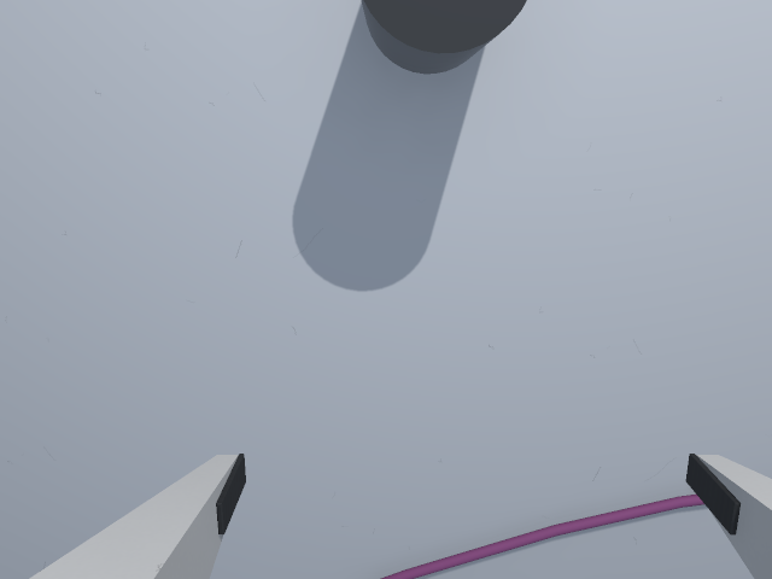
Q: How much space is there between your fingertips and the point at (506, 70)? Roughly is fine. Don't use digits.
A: thirteen centimetres
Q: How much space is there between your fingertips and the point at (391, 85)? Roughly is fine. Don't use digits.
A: twelve centimetres
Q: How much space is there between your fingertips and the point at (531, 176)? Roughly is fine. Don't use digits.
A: eleven centimetres
